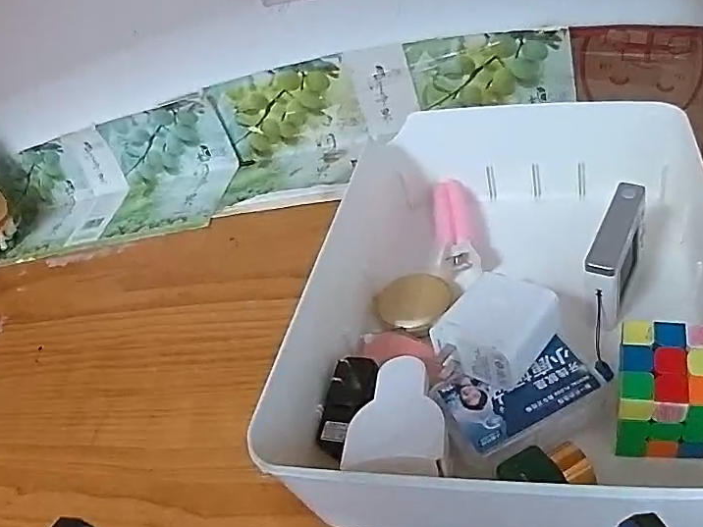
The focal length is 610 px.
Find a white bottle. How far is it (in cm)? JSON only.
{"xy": [396, 424], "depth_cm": 32.5}
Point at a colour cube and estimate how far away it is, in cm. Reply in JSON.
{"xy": [669, 390], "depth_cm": 27.8}
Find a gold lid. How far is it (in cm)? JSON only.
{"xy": [413, 302], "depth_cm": 42.1}
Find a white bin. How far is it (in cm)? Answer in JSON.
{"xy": [499, 517], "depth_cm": 26.7}
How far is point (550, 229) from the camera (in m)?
0.457
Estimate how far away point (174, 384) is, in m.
0.456
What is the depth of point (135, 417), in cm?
44.4
